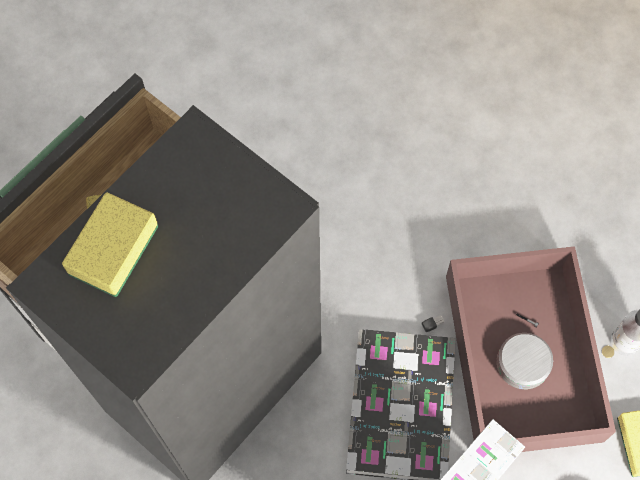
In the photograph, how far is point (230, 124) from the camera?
1.901 metres

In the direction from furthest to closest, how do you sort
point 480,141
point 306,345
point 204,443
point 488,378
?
point 480,141
point 488,378
point 306,345
point 204,443

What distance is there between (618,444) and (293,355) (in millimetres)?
531

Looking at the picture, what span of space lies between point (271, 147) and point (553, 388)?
62.4 cm

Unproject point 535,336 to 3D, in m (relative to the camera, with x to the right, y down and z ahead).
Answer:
(0.339, 0.152, 1.712)

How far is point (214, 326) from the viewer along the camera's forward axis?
1.181 meters

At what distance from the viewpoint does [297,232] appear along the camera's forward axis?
1207 millimetres

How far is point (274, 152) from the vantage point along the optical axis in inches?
74.01

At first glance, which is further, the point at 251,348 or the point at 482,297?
the point at 482,297

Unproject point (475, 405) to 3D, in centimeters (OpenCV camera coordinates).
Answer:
(23.4, 24.9, 163.5)

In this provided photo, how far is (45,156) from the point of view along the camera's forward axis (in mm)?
1301

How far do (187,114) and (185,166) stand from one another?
67 millimetres

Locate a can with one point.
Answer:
(524, 361)

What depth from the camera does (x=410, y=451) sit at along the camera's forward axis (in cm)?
164.9

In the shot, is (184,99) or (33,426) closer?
(33,426)

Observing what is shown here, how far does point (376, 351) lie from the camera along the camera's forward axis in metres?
1.709

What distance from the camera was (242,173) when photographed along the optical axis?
4.029 feet

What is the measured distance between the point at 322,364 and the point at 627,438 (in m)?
0.483
